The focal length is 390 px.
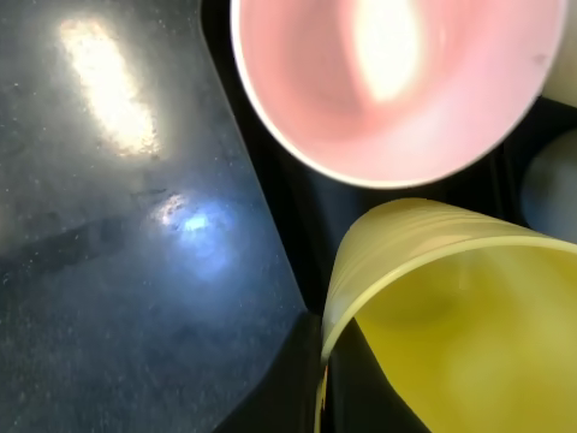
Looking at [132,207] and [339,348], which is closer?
[339,348]

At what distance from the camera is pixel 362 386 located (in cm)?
6.7

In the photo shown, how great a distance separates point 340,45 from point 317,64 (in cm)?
1.3

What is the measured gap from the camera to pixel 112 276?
0.659ft

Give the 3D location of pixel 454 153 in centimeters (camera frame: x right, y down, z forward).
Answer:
(4.8, -1.8, 10.9)

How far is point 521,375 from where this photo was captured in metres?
0.120

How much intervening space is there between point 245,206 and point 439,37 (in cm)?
11.4

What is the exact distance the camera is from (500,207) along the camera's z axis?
192 mm

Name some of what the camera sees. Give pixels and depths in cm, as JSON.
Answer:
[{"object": "pink cup", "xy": [394, 83], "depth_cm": 16.7}]

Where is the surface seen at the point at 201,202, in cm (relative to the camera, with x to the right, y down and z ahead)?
(-4.3, -0.7, 19.4)

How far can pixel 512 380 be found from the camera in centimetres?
12.1

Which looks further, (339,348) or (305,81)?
(305,81)

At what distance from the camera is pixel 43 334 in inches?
8.22

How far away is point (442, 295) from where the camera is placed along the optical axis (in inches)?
5.96

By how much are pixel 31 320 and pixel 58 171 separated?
0.083 meters

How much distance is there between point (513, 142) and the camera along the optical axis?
0.184 m

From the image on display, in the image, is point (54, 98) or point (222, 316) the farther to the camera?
point (222, 316)

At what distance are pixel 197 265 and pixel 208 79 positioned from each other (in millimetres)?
91
